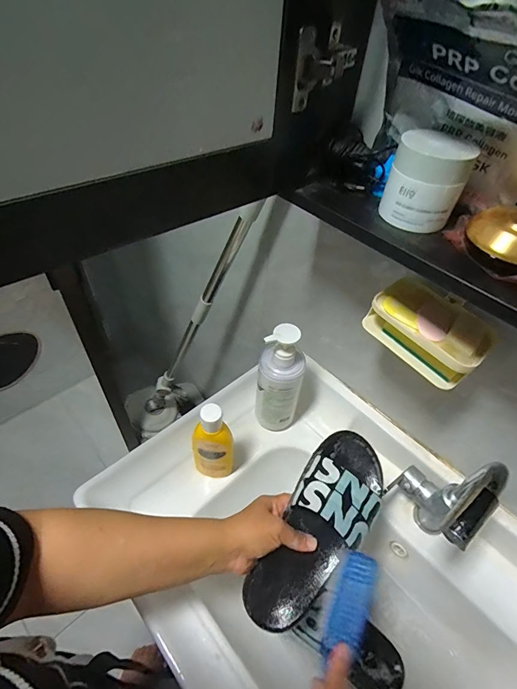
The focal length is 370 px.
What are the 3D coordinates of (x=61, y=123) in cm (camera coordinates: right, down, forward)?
(-11.0, -12.3, 20.6)

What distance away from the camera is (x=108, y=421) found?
1.61 metres

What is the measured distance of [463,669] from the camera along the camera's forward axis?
0.55m

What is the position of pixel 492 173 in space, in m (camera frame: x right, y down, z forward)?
(0.229, -0.167, 0.360)

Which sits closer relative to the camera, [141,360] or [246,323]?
[246,323]

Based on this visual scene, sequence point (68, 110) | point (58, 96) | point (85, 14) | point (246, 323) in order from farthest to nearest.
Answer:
point (246, 323)
point (68, 110)
point (58, 96)
point (85, 14)

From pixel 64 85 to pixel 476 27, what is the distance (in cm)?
28.9

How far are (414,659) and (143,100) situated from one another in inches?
31.62

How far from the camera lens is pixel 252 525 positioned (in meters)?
0.42

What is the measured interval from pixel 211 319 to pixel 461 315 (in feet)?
2.37

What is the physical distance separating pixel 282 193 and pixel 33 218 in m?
0.25

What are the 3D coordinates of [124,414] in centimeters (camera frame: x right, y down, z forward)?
(-47.4, 24.9, 130.4)

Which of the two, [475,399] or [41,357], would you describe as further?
[41,357]

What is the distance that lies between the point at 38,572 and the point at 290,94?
49.1 cm

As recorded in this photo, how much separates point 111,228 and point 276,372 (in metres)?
0.36

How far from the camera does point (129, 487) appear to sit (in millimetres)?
618

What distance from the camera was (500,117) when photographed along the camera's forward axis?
1.057ft

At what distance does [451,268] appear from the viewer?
34.1cm

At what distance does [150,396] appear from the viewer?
1.27m

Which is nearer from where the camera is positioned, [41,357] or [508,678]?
[508,678]

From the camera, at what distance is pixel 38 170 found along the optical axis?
0.779ft

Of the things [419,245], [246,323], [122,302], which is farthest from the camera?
[122,302]

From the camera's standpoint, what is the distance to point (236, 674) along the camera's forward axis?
1.541 ft
